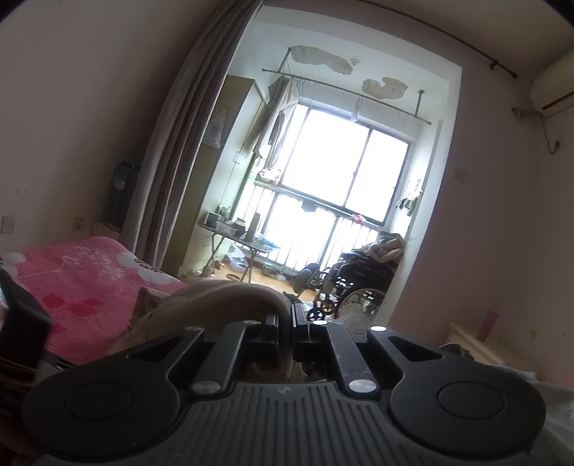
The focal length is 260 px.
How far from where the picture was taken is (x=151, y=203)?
4.931 ft

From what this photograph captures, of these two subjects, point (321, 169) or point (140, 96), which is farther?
point (321, 169)

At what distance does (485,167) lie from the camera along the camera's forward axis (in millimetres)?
1274

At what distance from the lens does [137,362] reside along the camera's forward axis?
6.1 centimetres

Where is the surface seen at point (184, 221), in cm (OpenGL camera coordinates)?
(-73.3, 18.0, -184.1)

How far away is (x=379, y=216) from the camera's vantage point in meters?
2.86

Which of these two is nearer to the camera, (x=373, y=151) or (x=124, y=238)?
(x=124, y=238)

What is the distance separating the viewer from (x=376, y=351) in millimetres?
74

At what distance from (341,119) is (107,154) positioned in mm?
2569

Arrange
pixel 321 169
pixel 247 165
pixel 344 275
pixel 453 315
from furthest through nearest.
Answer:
pixel 321 169
pixel 247 165
pixel 344 275
pixel 453 315

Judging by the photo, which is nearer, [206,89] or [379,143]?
[206,89]

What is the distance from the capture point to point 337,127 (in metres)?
2.92

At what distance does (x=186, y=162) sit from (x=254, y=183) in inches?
48.13

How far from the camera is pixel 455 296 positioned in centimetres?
130.7

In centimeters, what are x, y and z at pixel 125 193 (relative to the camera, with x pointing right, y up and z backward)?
(-99.2, 32.7, -143.0)

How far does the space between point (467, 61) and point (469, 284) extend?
1.55 meters

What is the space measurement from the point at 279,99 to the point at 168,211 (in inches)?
66.95

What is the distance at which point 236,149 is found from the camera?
2109 mm

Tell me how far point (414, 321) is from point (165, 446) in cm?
157.7

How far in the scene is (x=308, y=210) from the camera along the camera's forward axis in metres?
2.80

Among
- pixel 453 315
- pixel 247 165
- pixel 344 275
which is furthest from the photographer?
pixel 247 165

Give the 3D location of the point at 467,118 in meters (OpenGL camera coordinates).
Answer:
(1.150, 0.815, -1.274)

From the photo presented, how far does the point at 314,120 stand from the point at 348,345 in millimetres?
3268
